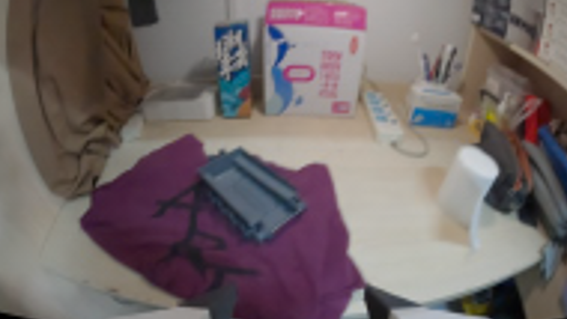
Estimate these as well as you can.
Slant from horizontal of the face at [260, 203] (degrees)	5 degrees
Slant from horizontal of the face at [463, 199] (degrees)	89 degrees
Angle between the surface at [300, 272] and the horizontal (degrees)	20 degrees
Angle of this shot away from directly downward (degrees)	51 degrees
